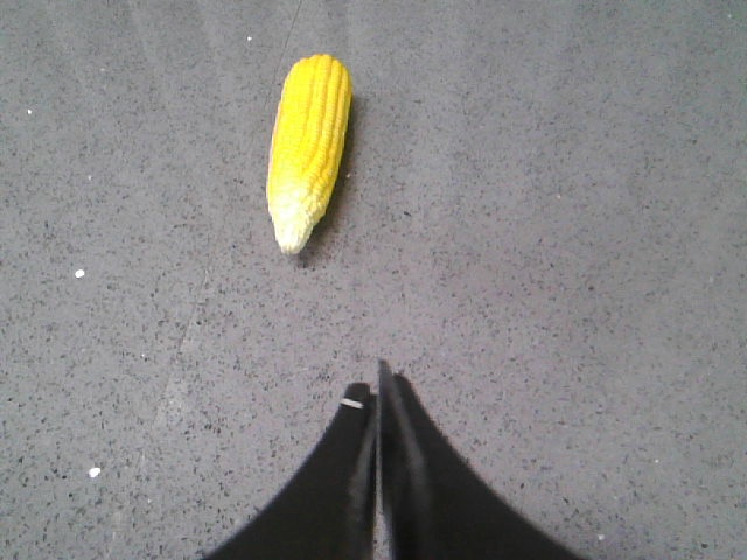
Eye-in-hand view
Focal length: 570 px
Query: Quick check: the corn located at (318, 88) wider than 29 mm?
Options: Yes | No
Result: Yes
